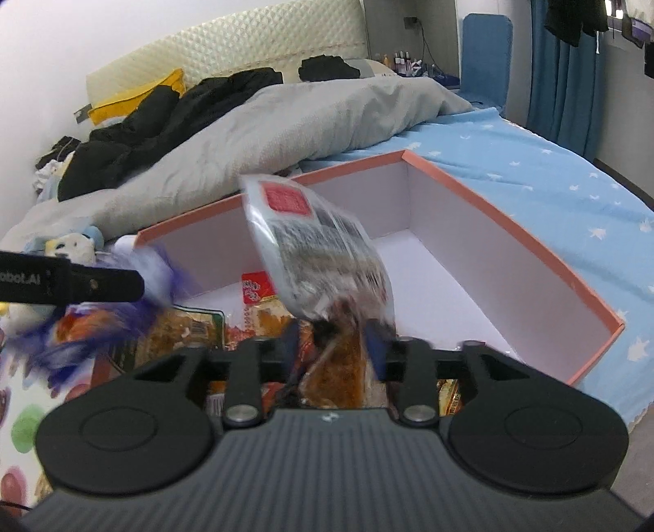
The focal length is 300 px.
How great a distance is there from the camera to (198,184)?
51.4 centimetres

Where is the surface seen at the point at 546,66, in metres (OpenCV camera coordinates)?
(1.508, -1.312, 1.431)

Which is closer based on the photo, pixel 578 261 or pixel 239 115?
pixel 578 261

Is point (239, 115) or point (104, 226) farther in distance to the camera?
point (239, 115)

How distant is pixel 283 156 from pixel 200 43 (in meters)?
1.477

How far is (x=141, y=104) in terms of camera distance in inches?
27.58

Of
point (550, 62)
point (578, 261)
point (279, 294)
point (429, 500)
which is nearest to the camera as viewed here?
point (429, 500)

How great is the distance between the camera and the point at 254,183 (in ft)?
0.518

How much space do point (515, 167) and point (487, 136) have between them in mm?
162

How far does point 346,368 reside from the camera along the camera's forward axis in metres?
0.122

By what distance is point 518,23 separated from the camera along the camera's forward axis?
1294mm

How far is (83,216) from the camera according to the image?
479 millimetres

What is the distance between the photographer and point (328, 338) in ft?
0.417

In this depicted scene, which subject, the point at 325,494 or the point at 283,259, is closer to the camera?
the point at 325,494

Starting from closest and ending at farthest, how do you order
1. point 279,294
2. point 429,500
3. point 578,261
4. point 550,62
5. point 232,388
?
point 429,500
point 232,388
point 279,294
point 578,261
point 550,62

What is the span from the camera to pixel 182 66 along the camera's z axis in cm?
138.0

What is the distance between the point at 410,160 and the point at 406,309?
167 millimetres

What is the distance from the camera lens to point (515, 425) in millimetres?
46

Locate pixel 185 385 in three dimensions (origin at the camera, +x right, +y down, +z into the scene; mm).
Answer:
(-35, 32, 62)

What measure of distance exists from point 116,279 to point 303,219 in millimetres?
101

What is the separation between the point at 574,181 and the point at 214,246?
2.103 ft

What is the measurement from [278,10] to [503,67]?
4.248 feet

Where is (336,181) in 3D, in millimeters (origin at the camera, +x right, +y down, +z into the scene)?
(4, -81, 343)
